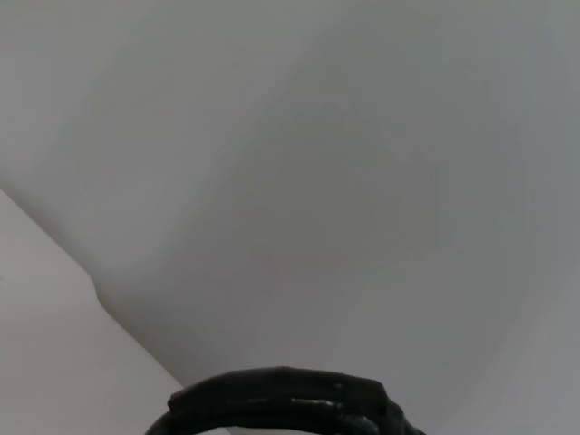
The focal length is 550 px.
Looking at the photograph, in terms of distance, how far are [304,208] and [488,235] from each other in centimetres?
14.6

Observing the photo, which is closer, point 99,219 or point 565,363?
point 565,363

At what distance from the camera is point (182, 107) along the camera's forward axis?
1.682ft

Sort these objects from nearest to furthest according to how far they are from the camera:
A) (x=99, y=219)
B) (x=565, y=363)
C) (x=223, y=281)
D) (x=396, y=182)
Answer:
(x=565, y=363)
(x=396, y=182)
(x=223, y=281)
(x=99, y=219)

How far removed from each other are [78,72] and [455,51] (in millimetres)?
370

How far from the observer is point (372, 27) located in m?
0.448

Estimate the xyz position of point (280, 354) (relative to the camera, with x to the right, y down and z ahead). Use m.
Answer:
(-0.013, 0.114, 0.460)

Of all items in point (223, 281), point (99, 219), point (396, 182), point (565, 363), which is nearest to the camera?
point (565, 363)

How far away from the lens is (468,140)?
1.360 ft

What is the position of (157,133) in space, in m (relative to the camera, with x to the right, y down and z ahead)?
(-0.132, -0.081, 0.522)

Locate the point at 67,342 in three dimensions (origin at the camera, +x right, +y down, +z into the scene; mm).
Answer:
(-176, 95, 427)

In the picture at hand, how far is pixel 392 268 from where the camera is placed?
42.9cm

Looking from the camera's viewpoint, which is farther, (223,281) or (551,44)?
(223,281)

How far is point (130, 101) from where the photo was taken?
536 millimetres

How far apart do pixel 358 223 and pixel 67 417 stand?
0.815 ft

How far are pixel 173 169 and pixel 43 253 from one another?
0.479ft

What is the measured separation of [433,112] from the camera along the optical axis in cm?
42.6

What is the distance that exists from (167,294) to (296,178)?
0.537 feet

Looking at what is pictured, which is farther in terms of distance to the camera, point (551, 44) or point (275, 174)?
point (275, 174)

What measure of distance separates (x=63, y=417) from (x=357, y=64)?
13.25 inches

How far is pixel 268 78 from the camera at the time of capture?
48.1 centimetres

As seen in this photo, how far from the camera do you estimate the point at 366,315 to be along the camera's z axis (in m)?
0.435

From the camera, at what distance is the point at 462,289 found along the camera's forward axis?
409 millimetres
